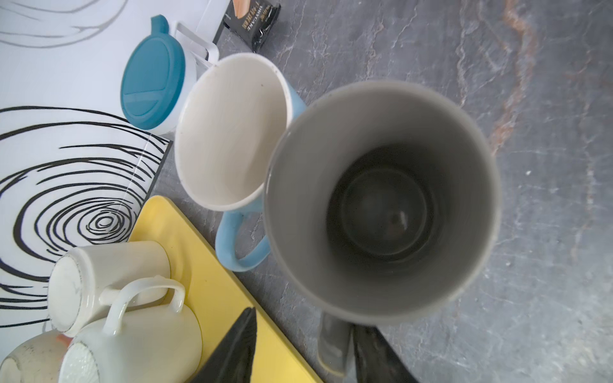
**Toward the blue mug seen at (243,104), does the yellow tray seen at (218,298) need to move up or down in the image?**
up

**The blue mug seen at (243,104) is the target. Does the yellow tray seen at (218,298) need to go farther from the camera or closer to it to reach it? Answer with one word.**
closer

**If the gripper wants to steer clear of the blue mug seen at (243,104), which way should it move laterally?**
right

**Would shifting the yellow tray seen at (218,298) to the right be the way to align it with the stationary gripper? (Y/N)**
Y

